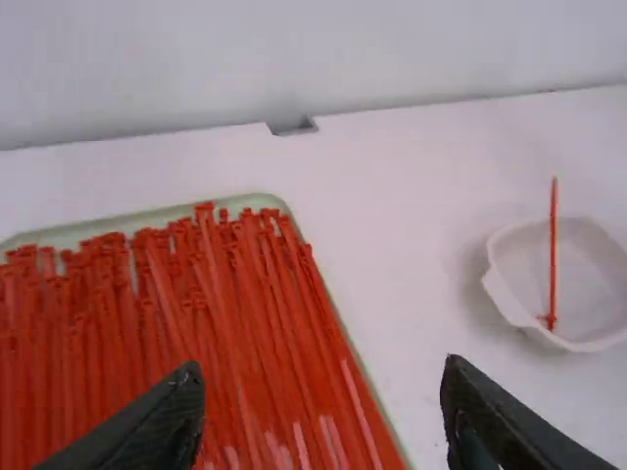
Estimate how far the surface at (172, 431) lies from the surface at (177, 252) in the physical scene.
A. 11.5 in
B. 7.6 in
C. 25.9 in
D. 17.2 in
A

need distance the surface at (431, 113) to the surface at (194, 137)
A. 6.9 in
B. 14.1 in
B

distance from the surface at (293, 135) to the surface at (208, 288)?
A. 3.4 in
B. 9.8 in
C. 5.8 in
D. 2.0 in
B

